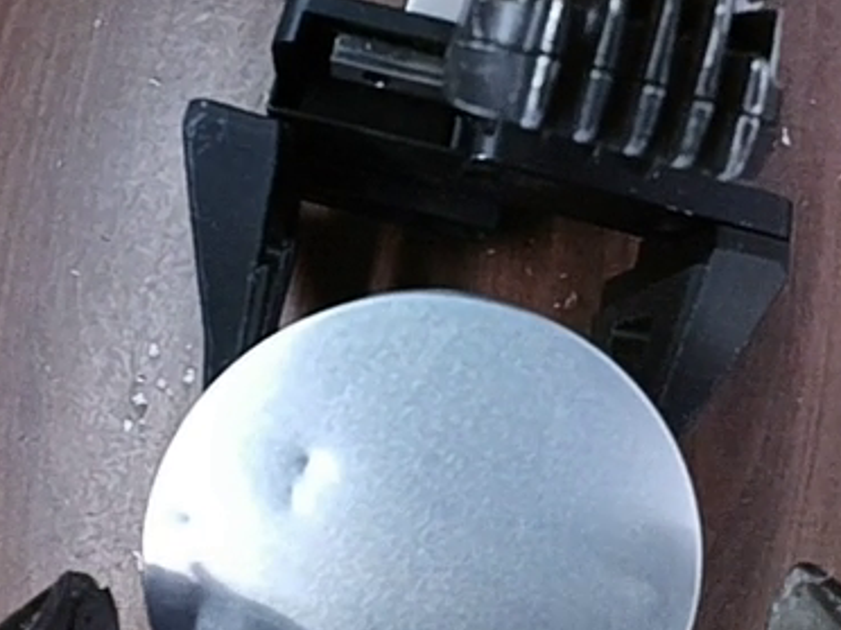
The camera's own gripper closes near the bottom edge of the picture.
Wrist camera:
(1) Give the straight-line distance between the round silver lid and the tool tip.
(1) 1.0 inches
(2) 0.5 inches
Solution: 2
